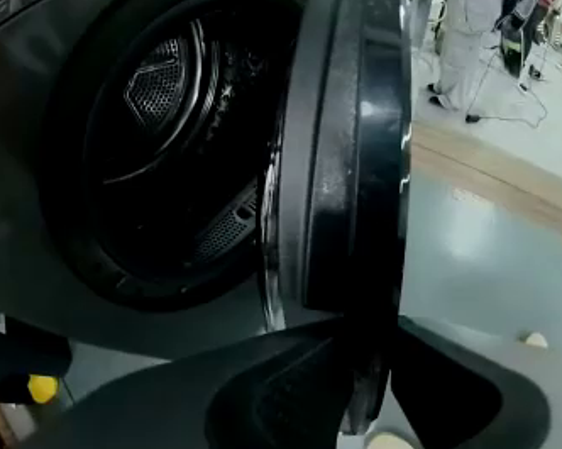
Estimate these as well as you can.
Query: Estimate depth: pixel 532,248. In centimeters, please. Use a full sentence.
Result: From the viewpoint of this photo, pixel 532,248 is 56.8 centimeters away.
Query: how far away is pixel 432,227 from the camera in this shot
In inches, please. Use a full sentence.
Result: Pixel 432,227 lies at roughly 27.4 inches from the camera.
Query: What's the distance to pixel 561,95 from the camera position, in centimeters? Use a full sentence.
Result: From the lens, pixel 561,95 is about 136.8 centimeters away.
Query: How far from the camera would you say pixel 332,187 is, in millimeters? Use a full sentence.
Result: The estimated depth of pixel 332,187 from the camera is 77 millimeters.
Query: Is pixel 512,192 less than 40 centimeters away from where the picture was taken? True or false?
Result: false
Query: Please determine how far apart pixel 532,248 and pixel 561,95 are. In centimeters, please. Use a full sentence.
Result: Pixel 532,248 and pixel 561,95 sit about 258.9 centimeters from each other.
